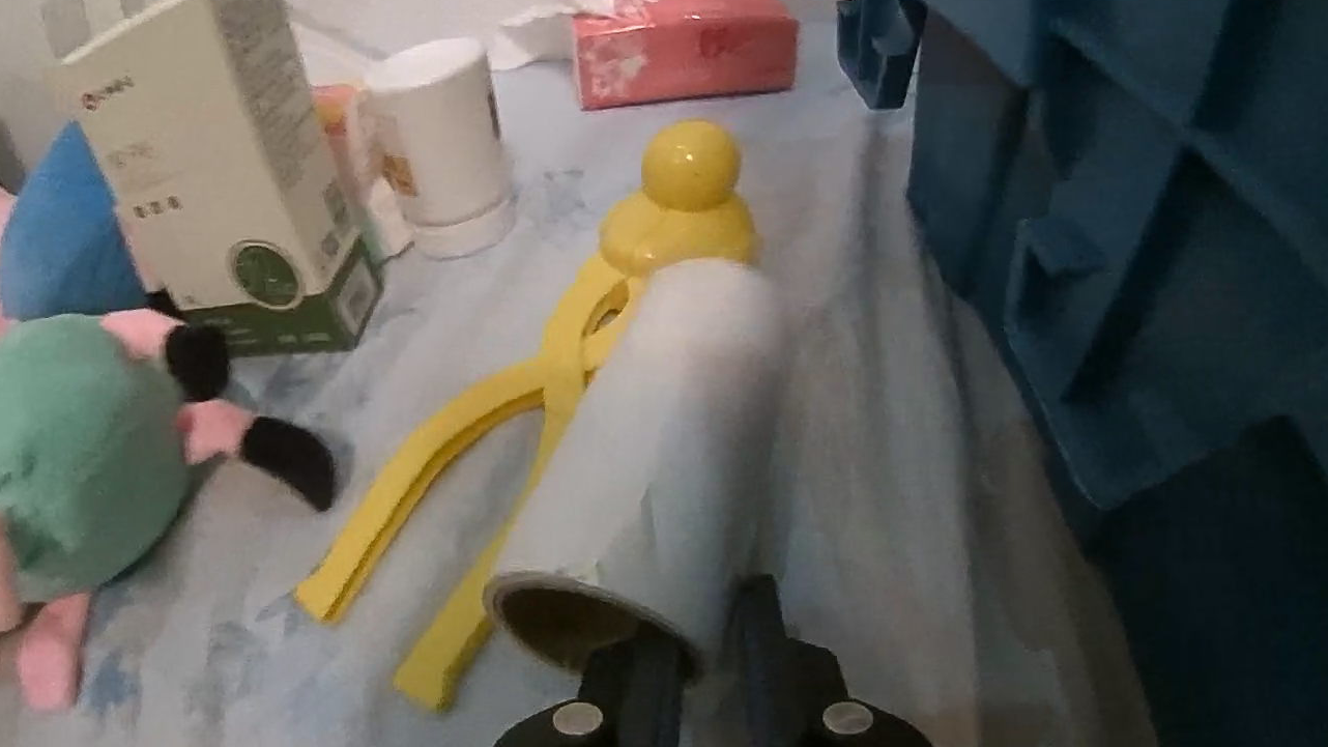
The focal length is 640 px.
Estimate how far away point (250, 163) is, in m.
0.14
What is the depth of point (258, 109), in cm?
12.8
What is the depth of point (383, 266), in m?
0.22
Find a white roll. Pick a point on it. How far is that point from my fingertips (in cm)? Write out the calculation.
Where the fingertips would meet: pixel (715, 603), depth: about 12.9 cm
White roll: pixel (640, 521), depth: about 11.2 cm
Forward = object depth - fingertip depth = 11.2 - 12.9 = -1.7 cm
Right of the fingertips: about -1.3 cm
Down from the fingertips: about -2.0 cm
Distance = sqrt(forward^2 + right^2 + down^2) = sqrt((-1.7)^2 + (-1.3)^2 + (-2.0)^2) = 2.9 cm
